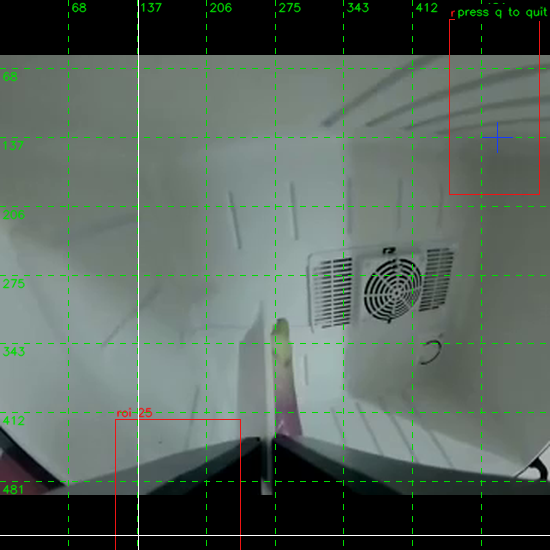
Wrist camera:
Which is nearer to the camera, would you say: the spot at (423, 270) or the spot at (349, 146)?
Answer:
The spot at (423, 270) and the spot at (349, 146) differ in depth, and the closer of them is the spot at (349, 146).
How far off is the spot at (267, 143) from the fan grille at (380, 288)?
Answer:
Measured in 3D, the distance from the fan grille at (380, 288) to the spot at (267, 143) is 0.211 meters.
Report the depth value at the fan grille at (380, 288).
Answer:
Relative to the camera, the fan grille at (380, 288) sits at a depth of 0.293 meters.
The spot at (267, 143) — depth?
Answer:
The spot at (267, 143) appears at a camera distance of 0.228 meters.
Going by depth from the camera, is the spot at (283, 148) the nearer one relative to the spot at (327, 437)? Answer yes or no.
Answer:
yes
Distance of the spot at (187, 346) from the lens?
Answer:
In camera coordinates, the spot at (187, 346) has a depth of 0.281 meters.
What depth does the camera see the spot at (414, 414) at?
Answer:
The spot at (414, 414) sits 0.292 meters from the camera.
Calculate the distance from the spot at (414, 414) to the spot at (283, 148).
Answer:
The real-world distance between the spot at (414, 414) and the spot at (283, 148) is approximately 0.390 meters.
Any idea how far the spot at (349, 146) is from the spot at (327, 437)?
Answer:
In the real scene, the spot at (349, 146) and the spot at (327, 437) are separated by 0.361 meters, point to point.
